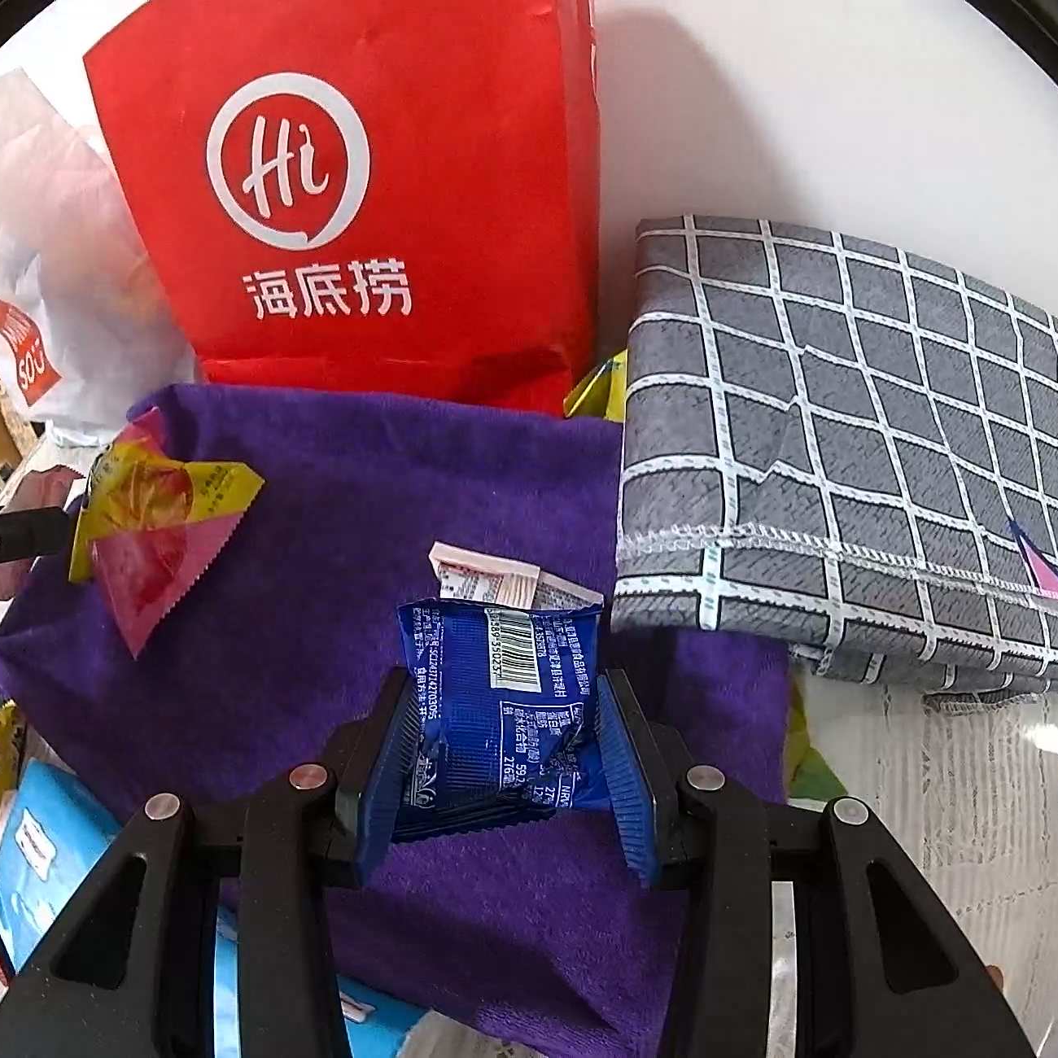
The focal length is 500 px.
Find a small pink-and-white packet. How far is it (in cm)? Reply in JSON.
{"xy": [498, 583], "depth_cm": 17.0}
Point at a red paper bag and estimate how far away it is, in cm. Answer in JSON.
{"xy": [368, 204], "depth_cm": 15.0}
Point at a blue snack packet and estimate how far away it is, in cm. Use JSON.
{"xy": [498, 717], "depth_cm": 10.4}
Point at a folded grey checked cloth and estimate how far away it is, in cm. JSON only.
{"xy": [864, 440], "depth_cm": 15.7}
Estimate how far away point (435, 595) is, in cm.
19.1
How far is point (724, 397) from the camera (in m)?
0.16
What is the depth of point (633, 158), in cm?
20.6
